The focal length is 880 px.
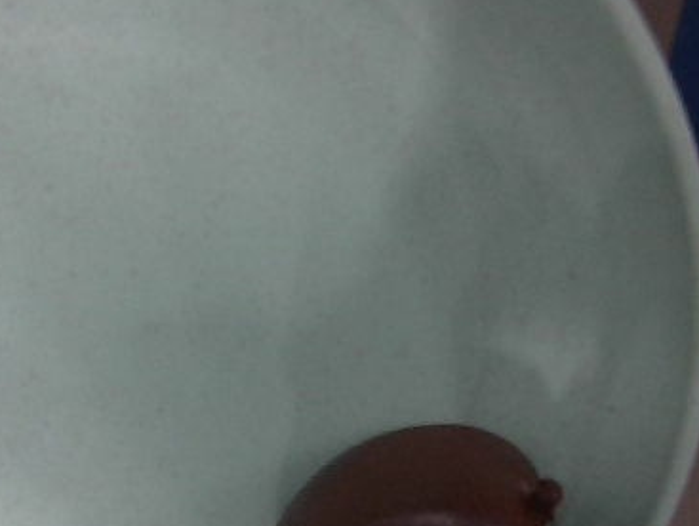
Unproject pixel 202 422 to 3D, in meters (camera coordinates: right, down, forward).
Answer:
(-0.027, 0.029, 0.159)

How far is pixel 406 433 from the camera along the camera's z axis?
0.158 metres

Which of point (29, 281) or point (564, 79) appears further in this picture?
point (29, 281)

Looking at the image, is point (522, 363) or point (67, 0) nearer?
point (67, 0)

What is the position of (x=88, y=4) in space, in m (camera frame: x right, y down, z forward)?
(-0.038, -0.038, 0.130)

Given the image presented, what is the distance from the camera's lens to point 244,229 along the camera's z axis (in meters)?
0.146

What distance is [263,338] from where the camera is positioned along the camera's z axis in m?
0.154

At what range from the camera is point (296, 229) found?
146 millimetres

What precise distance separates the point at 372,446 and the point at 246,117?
0.203 ft

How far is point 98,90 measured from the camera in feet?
0.444

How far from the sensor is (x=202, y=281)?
0.488 ft

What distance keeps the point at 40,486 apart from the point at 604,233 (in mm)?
111

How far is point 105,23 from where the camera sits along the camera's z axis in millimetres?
131

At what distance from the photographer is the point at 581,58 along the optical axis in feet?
0.396

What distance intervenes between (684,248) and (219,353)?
0.078m

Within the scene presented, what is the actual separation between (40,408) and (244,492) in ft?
0.133

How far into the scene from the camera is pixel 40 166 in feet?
0.457

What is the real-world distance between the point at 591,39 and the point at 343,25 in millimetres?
36

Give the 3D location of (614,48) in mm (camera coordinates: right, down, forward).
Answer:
(34, -28, 117)

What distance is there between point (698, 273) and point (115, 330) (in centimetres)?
9.4
